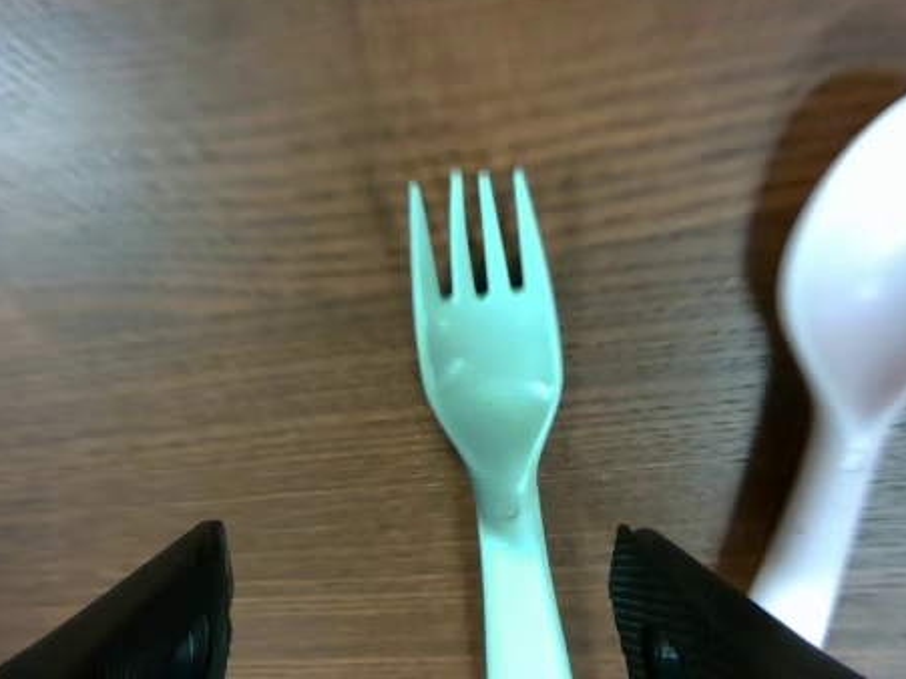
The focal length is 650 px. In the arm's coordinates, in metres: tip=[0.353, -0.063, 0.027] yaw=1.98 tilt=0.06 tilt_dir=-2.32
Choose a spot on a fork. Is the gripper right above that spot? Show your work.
Fork: at (487, 334)
Spot straight below the gripper: (442, 436)
Gap right in the image ≈ 0.008 m
Gap up in the image ≈ 0.021 m
Image right, in the arm's axes = (cos(yaw), sin(yaw)) = (cos(1.98), sin(1.98)) = (-0.398, 0.917)
Image up, in the arm's axes = (-sin(yaw), cos(yaw)) = (-0.917, -0.398)
Move = gap right · image right + gap up · image up = 0.008 · (-0.398, 0.917) + 0.021 · (-0.917, -0.398) = (-0.022, -0.001) m
New position = tip + move = (0.353, -0.063) + (-0.022, -0.001) = (0.331, -0.064) m
Length of the move = √((-0.022)² + (-0.001)²) = 0.022 m
Lined up (within 0.02 m)? 0.022 ≥ 0.02, so no
